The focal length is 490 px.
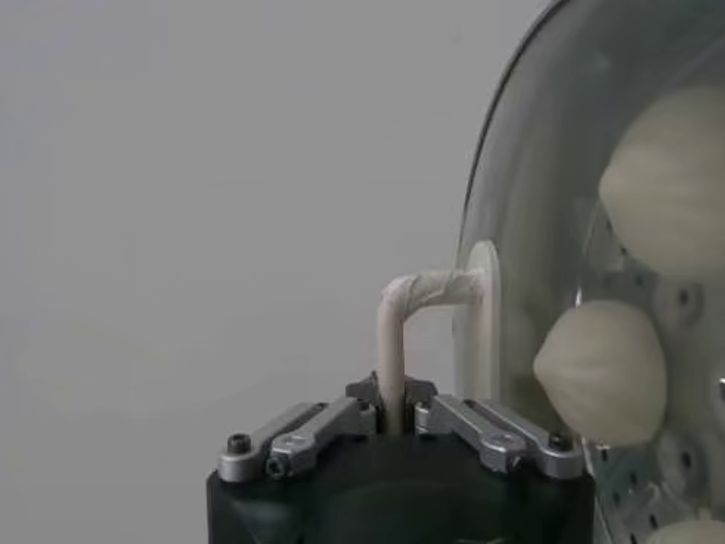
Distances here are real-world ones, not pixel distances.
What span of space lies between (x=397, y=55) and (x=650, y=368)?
1.229 ft

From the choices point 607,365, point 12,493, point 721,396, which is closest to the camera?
point 721,396

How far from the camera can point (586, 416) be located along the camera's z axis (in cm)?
23.6

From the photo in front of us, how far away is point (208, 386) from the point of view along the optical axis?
1.488 ft

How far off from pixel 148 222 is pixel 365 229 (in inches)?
8.07

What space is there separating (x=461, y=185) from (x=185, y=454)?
368 millimetres

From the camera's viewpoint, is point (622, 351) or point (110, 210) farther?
point (110, 210)

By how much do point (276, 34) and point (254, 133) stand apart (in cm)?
10.1

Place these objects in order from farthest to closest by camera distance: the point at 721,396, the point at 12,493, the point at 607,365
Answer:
the point at 12,493, the point at 607,365, the point at 721,396

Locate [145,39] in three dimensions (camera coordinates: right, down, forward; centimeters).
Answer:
(-20.9, -22.4, 46.4)

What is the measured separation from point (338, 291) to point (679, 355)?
11.75 inches

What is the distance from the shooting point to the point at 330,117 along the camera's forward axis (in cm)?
47.1

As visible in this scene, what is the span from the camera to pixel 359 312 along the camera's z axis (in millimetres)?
467

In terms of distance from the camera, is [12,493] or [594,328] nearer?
[594,328]

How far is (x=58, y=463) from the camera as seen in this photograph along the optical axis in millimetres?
441

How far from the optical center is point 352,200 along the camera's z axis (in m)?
0.470

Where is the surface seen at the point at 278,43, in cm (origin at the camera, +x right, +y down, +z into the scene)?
(-8.2, -22.2, 47.1)

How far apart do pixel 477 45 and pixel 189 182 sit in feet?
1.033

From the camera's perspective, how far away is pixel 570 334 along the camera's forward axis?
0.800ft

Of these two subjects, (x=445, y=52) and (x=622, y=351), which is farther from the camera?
(x=445, y=52)

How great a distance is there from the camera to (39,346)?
0.443m

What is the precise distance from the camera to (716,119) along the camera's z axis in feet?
0.614

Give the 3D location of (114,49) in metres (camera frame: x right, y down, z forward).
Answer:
(-0.238, -0.213, 0.461)
